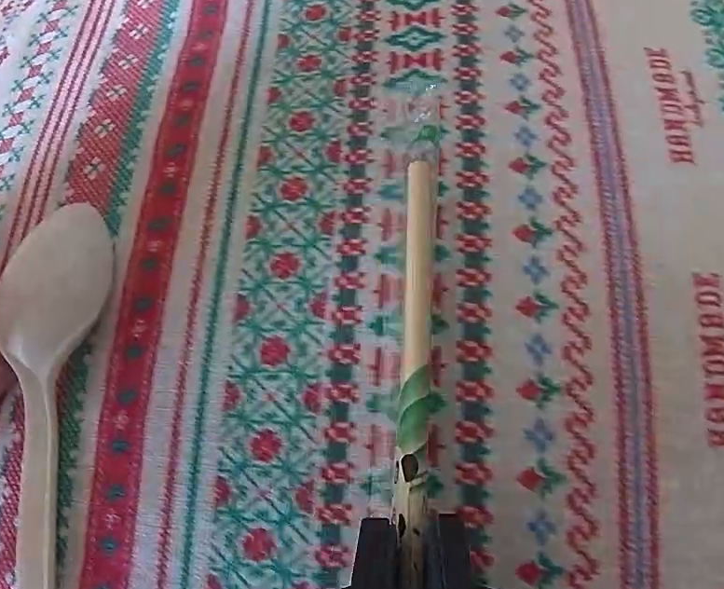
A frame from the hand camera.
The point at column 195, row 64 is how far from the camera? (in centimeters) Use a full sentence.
The point at column 195, row 64 sits 20.5cm from the camera.
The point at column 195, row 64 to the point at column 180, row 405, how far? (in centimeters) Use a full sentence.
The distance from the point at column 195, row 64 to the point at column 180, row 405 is 11.0cm.
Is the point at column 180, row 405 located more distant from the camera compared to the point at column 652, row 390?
Yes.
